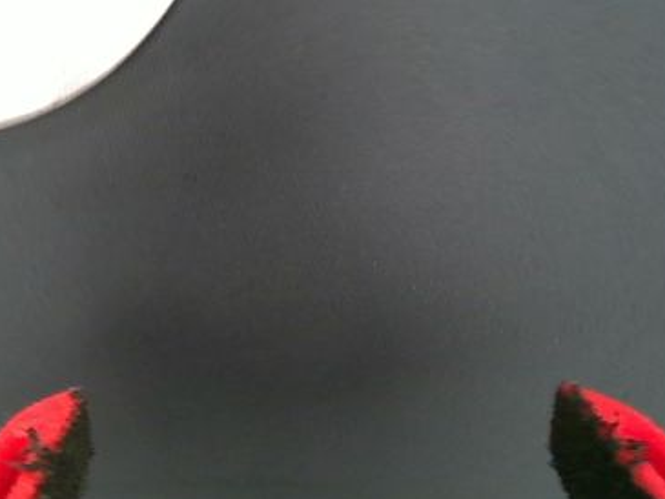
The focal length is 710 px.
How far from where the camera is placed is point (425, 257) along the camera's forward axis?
0.188 metres

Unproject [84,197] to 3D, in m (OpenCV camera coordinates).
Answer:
(-0.061, -0.013, 0.167)

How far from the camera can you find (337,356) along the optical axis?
19.5 centimetres

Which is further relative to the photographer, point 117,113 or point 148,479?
point 148,479

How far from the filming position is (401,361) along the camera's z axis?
0.652 feet

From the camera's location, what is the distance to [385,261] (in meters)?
0.186

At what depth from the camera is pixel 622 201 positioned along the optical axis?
19.0cm

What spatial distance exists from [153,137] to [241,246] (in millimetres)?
35

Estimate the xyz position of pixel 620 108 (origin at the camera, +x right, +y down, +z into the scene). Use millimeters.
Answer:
(71, -35, 180)

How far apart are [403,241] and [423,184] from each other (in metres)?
0.016

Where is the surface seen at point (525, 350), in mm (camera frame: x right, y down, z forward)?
(54, 28, 203)

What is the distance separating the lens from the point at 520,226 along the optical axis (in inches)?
7.42

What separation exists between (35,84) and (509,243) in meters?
0.124

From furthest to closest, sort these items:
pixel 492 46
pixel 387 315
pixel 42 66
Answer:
pixel 387 315 → pixel 492 46 → pixel 42 66

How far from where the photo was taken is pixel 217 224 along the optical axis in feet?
0.575

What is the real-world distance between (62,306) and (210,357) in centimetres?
4.1

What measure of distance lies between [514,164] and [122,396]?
0.120 metres

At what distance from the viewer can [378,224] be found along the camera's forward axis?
0.597 ft

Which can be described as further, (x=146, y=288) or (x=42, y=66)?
(x=146, y=288)

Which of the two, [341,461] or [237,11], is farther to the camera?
[341,461]

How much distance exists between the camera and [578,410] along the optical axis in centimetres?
9.5

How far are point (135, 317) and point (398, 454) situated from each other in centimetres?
8.7

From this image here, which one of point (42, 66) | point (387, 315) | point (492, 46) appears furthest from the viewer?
point (387, 315)
